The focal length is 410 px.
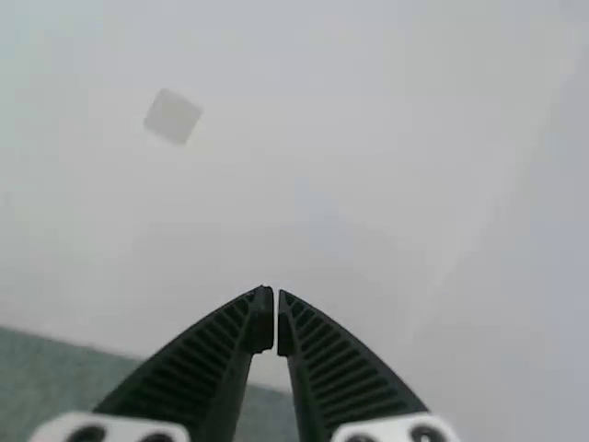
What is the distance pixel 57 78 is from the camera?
1.531ft

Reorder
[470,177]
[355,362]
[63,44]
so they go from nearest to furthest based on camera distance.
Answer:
[355,362] → [63,44] → [470,177]

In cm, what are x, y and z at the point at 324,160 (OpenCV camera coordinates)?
(2.9, -8.4, 57.5)

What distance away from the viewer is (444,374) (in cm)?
65.6

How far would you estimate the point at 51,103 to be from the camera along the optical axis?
47.6cm

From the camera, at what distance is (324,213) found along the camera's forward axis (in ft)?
1.992

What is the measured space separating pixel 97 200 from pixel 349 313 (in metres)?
0.416

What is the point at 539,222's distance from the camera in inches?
24.33

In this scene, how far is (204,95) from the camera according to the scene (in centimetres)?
51.2

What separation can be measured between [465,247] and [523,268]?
0.284 feet

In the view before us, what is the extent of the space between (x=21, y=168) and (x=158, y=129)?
167mm

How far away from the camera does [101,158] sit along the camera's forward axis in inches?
20.26

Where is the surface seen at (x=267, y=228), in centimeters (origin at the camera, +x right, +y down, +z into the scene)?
(-5.3, 1.1, 60.2)

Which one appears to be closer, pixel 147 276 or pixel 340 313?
pixel 147 276

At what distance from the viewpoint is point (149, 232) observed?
57.0cm

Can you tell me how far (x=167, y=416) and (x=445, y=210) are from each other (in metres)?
0.628

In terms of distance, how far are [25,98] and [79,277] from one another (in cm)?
24.1

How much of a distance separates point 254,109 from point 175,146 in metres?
0.112

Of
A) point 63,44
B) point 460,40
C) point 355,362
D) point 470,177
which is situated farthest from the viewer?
point 470,177

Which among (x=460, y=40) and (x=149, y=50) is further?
(x=460, y=40)

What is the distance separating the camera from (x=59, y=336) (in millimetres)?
557

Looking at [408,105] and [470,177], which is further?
[470,177]

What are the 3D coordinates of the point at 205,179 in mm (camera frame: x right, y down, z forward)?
(-131, -57, 555)
